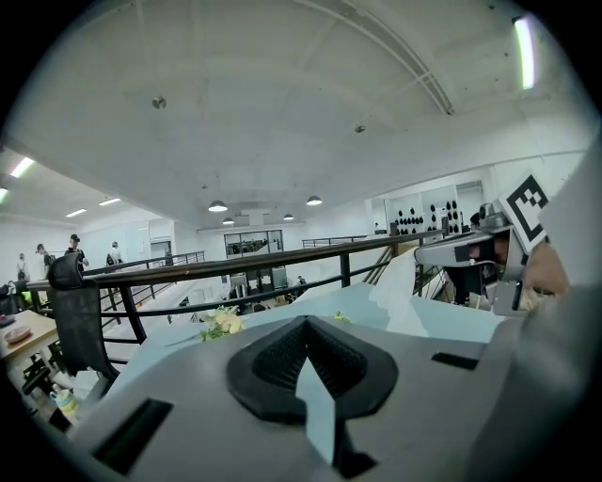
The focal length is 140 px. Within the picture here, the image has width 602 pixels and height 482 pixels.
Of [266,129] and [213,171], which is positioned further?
[213,171]

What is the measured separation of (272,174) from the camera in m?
4.17

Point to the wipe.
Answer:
[400,299]

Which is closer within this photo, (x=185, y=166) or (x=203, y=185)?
(x=185, y=166)

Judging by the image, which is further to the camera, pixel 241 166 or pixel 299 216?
pixel 299 216

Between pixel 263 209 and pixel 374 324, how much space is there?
20.739 ft

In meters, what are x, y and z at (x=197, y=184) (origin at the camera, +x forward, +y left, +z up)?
(3.591, 3.278, 1.853)

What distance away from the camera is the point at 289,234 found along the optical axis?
7.12m

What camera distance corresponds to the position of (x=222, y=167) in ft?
10.77

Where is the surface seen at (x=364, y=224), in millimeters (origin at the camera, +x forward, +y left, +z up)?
(4555, -2051, 660)

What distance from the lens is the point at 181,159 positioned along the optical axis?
8.027 feet

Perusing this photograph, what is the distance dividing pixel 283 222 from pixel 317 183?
268.1 centimetres

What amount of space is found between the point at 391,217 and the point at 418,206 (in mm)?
1093

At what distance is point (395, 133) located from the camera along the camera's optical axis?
2.39 metres

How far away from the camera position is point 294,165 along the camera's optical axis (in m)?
3.85

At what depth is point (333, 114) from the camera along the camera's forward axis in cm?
217.5

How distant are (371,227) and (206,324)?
15.885 feet

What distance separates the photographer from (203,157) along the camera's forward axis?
8.874 feet
